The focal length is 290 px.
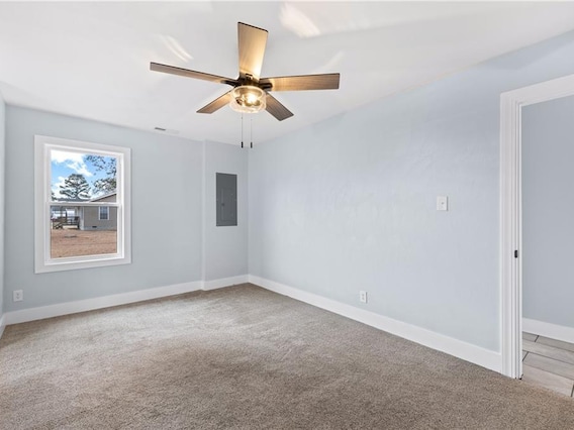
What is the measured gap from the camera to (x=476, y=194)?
2550mm

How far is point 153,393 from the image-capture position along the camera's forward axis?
6.67 ft

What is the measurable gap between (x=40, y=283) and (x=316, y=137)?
12.7ft

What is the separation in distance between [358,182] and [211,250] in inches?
105

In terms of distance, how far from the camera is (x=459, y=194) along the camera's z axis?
2.66 meters

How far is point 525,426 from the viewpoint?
1810 millimetres

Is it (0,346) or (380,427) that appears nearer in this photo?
(380,427)

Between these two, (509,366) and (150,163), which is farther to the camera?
(150,163)

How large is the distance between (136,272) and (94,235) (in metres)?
0.75

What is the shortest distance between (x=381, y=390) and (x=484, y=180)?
6.06 ft

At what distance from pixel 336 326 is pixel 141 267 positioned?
9.31ft

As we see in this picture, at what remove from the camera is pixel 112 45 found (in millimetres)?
2130

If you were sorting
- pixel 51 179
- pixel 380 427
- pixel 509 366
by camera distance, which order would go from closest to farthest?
pixel 380 427 → pixel 509 366 → pixel 51 179

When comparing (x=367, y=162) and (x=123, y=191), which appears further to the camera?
(x=123, y=191)

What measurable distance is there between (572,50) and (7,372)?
479 centimetres

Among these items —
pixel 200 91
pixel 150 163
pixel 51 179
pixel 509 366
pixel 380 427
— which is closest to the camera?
pixel 380 427

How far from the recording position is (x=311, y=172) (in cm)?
414

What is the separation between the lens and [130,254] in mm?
4089

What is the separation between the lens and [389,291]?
319 cm

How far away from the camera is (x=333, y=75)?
191cm

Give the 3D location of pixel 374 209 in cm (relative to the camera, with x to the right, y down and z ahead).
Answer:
(97, -6, 335)

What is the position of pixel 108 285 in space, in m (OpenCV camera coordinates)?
(-2.43, 0.96, 3.92)

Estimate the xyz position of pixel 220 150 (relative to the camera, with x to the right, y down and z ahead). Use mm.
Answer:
(-1132, -1093, 4976)
